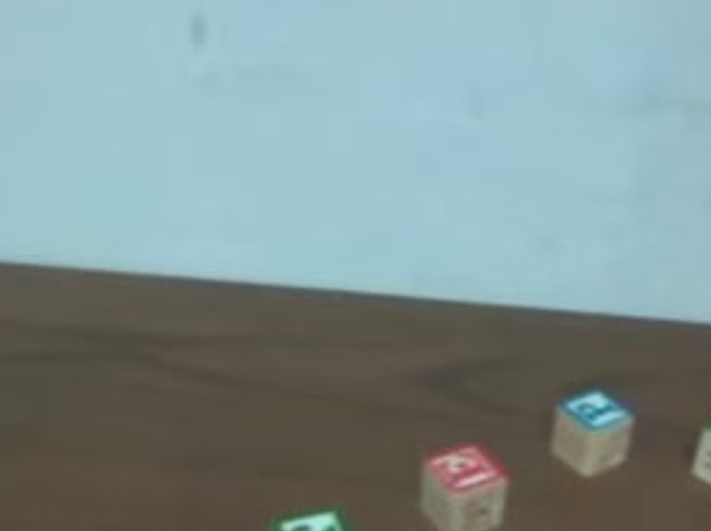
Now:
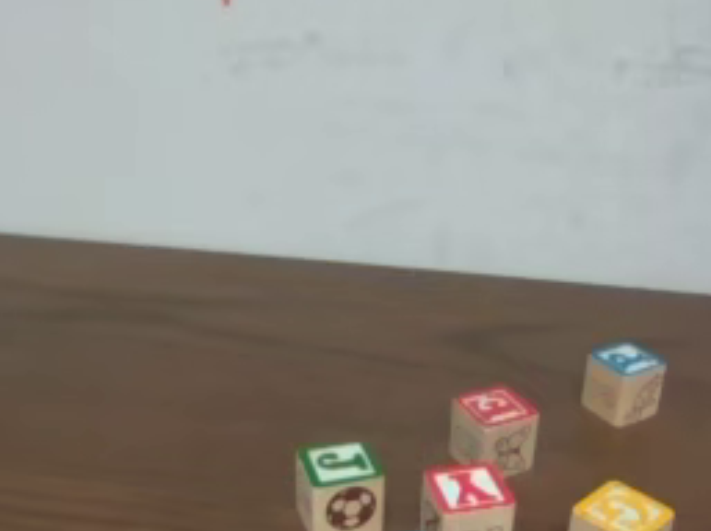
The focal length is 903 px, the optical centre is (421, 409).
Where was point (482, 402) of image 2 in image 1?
[452, 463]
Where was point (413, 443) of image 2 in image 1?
[385, 497]
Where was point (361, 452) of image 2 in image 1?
[333, 523]
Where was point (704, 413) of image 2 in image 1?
[670, 456]
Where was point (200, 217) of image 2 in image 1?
[177, 245]
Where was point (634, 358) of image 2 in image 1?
[603, 408]
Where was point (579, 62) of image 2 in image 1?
[552, 98]
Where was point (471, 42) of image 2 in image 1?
[444, 79]
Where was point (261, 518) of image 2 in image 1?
out of view
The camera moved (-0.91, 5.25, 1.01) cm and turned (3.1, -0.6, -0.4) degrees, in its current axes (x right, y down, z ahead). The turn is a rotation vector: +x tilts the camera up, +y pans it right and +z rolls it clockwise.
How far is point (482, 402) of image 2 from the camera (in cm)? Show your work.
Same point in image 1: (452, 463)
Lens distortion: small
Corrected for the turn = (452, 463) rotated by (-3.1, 0.6, 0.4) degrees = (461, 513)
Shift in y = 513 - 402 = 111 px
Pixels from centre = 513 - 409 = 104 px
Depth = (focal length · move down - pixels from centre · move ahead) / shift = (903 · 5.25 - 104 · 1.01) / 111 = (4740.75 - 105.04) / 111 = 4635.71 / 111 = 41.8 cm
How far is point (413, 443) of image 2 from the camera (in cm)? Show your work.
Same point in image 1: (385, 497)
Lens distortion: small
Corrected for the turn = (385, 497) rotated by (-3.1, 0.6, 0.4) degrees = (393, 546)
Shift in y = 546 - 443 = 103 px
Pixels from centre = 546 - 409 = 137 px
Depth = (focal length · move down - pixels from centre · move ahead) / shift = (903 · 5.25 - 137 · 1.01) / 103 = (4740.75 - 138.37) / 103 = 4602.38 / 103 = 44.7 cm
